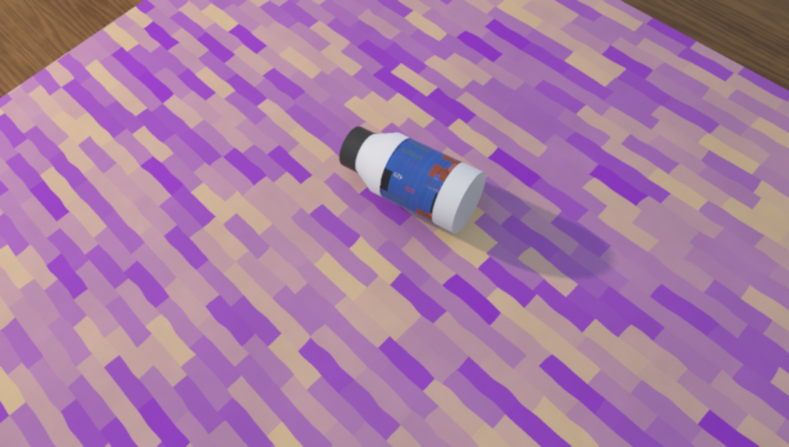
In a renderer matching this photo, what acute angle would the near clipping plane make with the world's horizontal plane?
29°
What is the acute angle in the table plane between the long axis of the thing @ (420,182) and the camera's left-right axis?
33°
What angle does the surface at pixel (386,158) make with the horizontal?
21°
